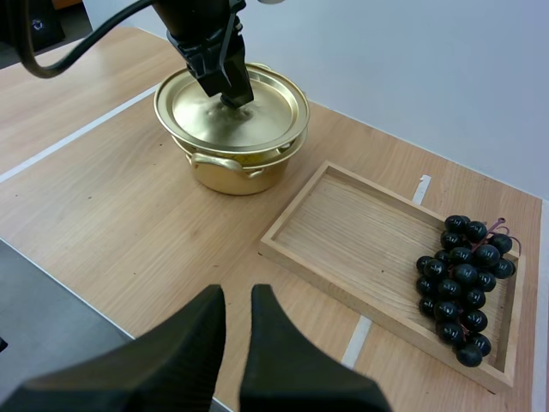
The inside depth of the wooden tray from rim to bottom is 1.6 centimeters.
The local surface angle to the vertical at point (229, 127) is 82 deg.
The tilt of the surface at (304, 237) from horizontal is 0 deg.
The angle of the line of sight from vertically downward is 40 deg.
